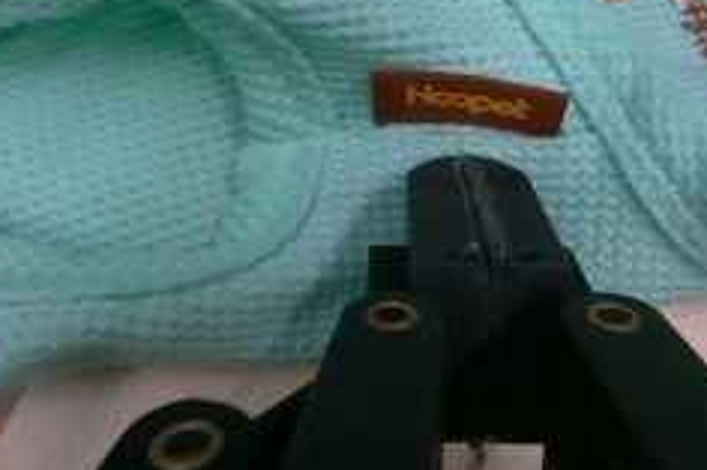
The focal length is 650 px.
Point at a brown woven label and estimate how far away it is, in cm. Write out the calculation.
Position in the image: (420, 97)
Edge pixels: (374, 95), (565, 109)
Apparent size = sqrt((565 - 374)^2 + (109 - 95)^2) = 192 px
Physical size: about 3.2 cm
Distance = focal length * physical size / apparent size = 650 * 3.2 / 192 = 10.8 cm
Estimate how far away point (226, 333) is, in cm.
9.1
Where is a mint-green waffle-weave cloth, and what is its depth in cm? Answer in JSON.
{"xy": [88, 172], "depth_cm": 10.9}
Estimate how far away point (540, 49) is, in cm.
11.1
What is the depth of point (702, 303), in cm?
11.7
